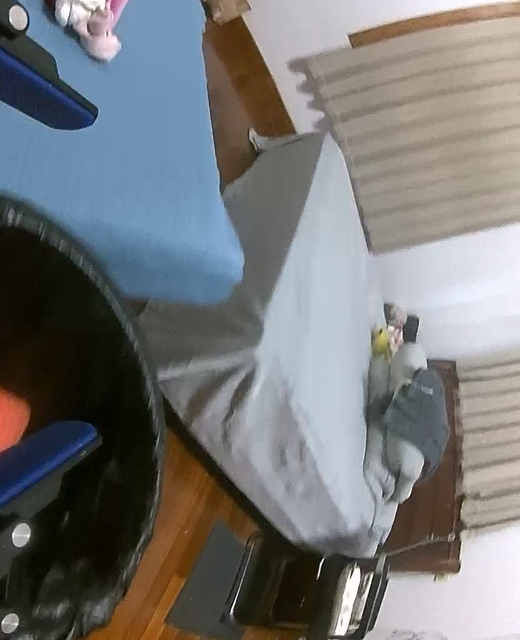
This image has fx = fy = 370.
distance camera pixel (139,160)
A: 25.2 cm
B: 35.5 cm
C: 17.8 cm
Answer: B
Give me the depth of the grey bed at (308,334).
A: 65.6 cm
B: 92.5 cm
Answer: B
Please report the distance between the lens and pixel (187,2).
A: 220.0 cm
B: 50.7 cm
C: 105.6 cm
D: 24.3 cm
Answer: B
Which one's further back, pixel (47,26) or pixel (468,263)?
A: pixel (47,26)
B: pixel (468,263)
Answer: B
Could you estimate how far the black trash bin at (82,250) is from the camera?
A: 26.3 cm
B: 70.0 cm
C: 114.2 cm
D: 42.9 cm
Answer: A
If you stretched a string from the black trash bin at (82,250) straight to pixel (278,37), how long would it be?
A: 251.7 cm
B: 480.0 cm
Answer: A
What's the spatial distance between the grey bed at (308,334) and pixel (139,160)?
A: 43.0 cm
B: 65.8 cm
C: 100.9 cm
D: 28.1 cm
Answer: B
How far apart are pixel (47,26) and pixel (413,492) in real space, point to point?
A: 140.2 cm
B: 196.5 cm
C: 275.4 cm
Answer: C
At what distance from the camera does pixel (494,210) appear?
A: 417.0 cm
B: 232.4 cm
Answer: B
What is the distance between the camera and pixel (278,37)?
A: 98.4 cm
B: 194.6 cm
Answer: B
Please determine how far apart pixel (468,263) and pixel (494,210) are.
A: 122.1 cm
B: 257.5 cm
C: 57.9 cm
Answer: C
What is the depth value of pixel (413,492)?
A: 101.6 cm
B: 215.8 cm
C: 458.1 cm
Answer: B
